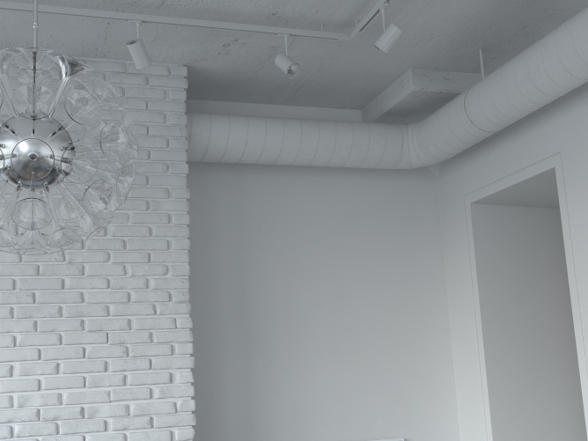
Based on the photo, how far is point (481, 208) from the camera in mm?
5429

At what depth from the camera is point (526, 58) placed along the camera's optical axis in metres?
4.06

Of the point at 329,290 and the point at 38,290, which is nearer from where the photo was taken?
the point at 38,290

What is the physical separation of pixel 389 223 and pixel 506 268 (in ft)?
2.86

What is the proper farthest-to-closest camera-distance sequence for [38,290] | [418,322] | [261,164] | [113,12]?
[418,322]
[261,164]
[38,290]
[113,12]

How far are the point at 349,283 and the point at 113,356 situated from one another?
1.82 meters

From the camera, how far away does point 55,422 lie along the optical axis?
4114 mm

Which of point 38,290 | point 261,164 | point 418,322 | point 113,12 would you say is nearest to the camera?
point 113,12

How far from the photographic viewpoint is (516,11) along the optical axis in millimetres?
4289

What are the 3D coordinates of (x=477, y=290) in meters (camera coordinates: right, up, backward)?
(1.24, -0.48, -5.29)

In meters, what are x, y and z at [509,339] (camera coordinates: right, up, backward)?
(1.45, -0.80, -5.28)

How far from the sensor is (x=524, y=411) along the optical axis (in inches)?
205

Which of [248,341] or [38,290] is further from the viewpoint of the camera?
[248,341]

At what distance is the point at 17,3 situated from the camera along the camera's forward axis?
149 inches

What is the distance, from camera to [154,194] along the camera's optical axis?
4.52 metres

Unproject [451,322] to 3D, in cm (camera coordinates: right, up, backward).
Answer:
(113, -73, -561)

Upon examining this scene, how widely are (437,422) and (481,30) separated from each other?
267 cm

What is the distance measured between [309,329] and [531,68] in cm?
226

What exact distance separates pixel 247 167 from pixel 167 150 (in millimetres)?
886

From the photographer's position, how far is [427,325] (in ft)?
18.2

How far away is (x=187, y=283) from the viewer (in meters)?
4.48

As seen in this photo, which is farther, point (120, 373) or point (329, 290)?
point (329, 290)

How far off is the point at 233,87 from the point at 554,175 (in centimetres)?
211
